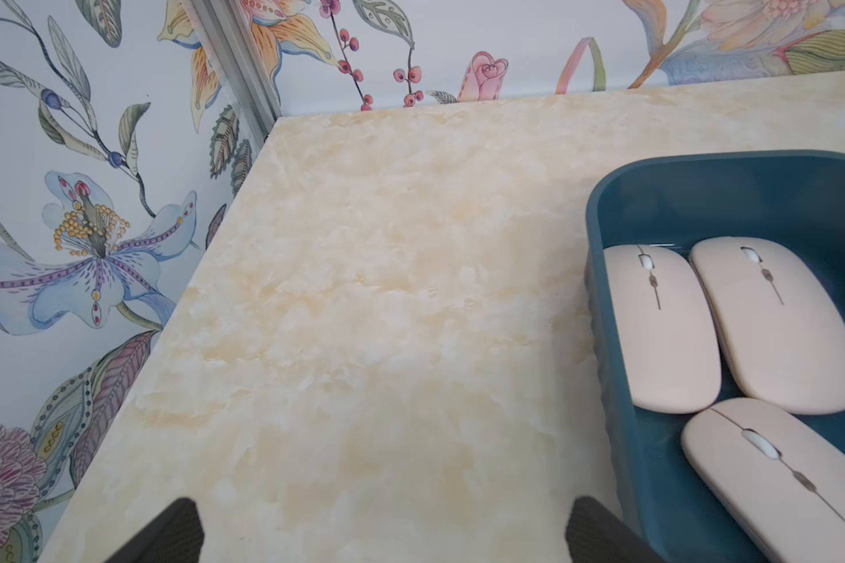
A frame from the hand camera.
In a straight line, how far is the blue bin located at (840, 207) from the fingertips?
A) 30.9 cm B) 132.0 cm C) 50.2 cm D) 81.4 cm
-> A) 30.9 cm
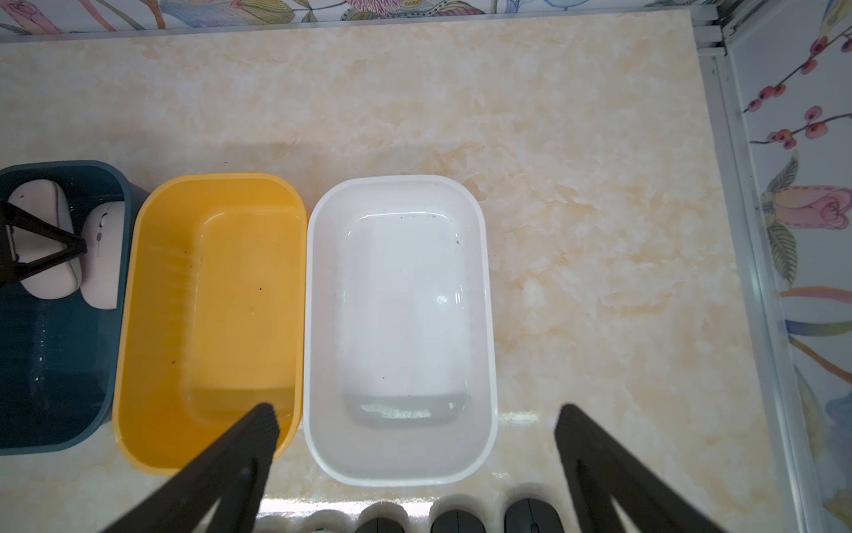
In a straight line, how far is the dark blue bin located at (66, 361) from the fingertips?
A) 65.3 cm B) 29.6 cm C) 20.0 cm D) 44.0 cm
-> D) 44.0 cm
